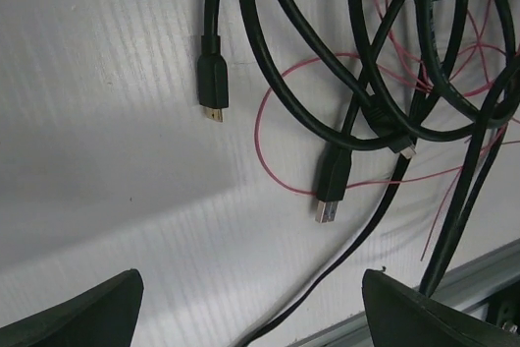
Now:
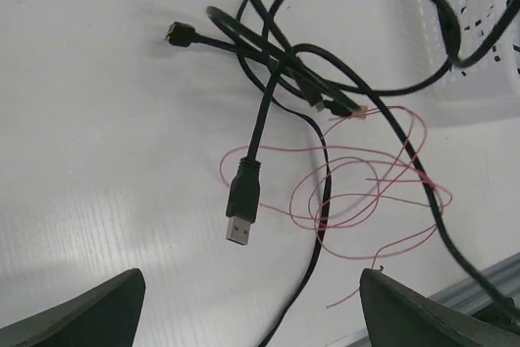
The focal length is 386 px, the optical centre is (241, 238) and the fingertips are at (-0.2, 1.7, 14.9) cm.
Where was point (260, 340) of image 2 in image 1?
[274, 316]
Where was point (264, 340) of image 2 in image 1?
[280, 315]
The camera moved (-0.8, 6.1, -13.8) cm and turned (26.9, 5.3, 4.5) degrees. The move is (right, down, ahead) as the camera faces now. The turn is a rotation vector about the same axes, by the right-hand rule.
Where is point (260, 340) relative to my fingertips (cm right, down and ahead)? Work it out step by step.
Match in image 1: (274, 316)
Lens distortion: small
Without the rotation = (274, 316) rotated by (-26.9, -5.3, -4.5) degrees = (257, 539)
Shift in y = 539 − 340 = 199 px
Pixels from centre = 539 − 238 = 301 px
Depth = (focal length × move down − pixels from centre × move ahead) ÷ shift = (386 × 6.1 − 301 × (-13.8)) ÷ 199 = (2354.6 − (-4153.8)) ÷ 199 = 6508.4 ÷ 199 = 32.7 cm
Right of the camera = (x − centre x) × depth ÷ focal length = (260 − 241) × 32.7 ÷ 386 = 1.6 cm
Down from the camera = (y − centre y) × depth ÷ focal length = (340 − 238) × 32.7 ÷ 386 = 8.6 cm
Offset = (right, down, depth) − fingertips = (1.6, 8.6, 32.7) − (-0.2, 1.7, 14.9) = (1.8, 6.9, 17.8) cm
Between the fingers? no
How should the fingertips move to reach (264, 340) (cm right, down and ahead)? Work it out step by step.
Match in image 1: (280, 315)
Lens distortion: small
Without the rotation = (280, 315) rotated by (-26.9, -5.3, -4.5) degrees = (264, 537)
Shift in y = 537 − 340 = 197 px
Pixels from centre = 537 − 238 = 299 px
Depth = (focal length × move down − pixels from centre × move ahead) ÷ shift = (386 × 6.1 − 299 × (-13.8)) ÷ 197 = (2354.6 − (-4126.2)) ÷ 197 = 6480.8 ÷ 197 = 32.9 cm
Right of the camera = (x − centre x) × depth ÷ focal length = (264 − 241) × 32.9 ÷ 386 = 2.0 cm
Down from the camera = (y − centre y) × depth ÷ focal length = (340 − 238) × 32.9 ÷ 386 = 8.7 cm
Offset = (right, down, depth) − fingertips = (2.0, 8.7, 32.9) − (-0.2, 1.7, 14.9) = (2.2, 7.0, 18.0) cm
Between the fingers? no
